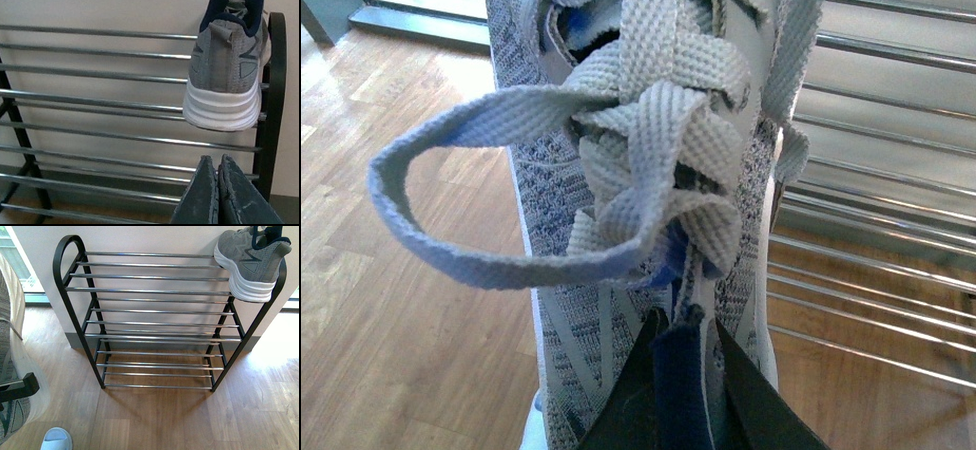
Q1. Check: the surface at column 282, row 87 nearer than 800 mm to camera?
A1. yes

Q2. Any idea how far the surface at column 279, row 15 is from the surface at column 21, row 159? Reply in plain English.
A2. Approximately 678 mm.

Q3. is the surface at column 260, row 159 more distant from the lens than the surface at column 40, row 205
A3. no

